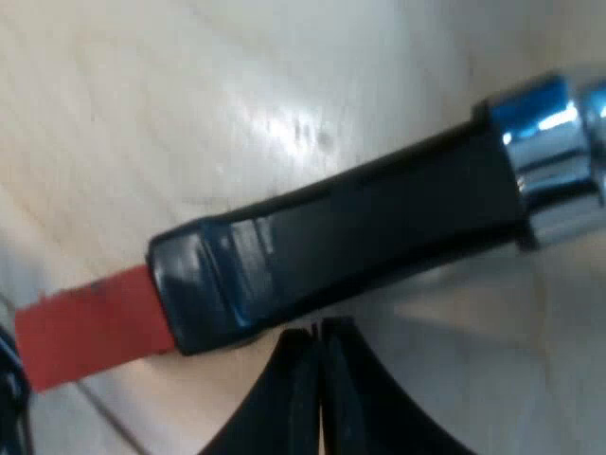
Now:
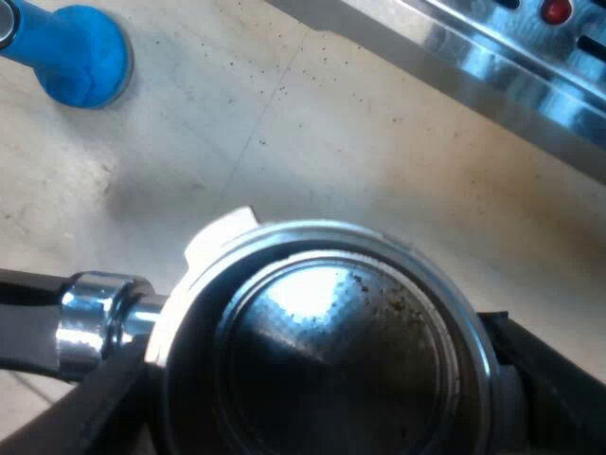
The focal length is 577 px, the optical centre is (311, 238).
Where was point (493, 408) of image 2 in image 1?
moved
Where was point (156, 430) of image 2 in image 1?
moved
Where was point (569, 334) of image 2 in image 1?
out of view
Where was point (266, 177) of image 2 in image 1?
out of view
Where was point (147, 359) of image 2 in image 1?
out of view
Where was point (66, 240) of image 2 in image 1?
hidden
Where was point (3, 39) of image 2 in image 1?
out of view
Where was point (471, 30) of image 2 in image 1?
out of view
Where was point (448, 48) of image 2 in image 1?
out of view
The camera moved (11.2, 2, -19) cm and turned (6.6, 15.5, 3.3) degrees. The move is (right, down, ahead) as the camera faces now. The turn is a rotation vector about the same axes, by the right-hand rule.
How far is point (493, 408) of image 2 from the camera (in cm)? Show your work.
Match in image 1: it moved, so can't triangulate
Estimated depth: about 8.9 cm
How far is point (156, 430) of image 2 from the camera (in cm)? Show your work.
Match in image 1: it moved, so can't triangulate
Estimated depth: about 9.4 cm
